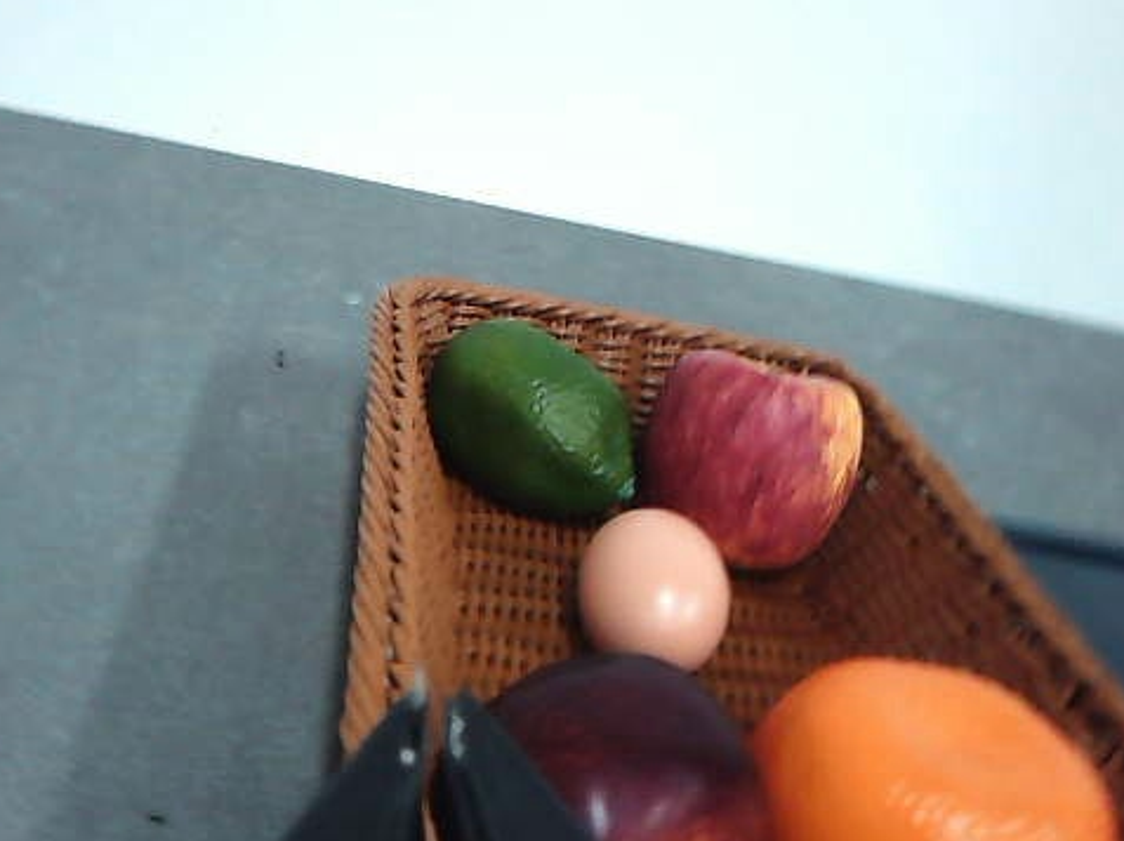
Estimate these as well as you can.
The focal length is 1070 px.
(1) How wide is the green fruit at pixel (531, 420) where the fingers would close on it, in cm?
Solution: Around 8.3cm across.
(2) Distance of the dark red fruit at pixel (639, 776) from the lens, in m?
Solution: That's 0.204m.
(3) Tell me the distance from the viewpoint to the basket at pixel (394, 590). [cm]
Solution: The basket at pixel (394, 590) sits about 24.0cm away.
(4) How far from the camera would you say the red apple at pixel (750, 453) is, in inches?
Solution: Around 13.4in.
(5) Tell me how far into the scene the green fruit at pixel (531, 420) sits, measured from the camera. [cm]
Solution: Roughly 35.4cm.
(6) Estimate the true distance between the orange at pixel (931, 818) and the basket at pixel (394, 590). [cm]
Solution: They're about 11.9cm apart.
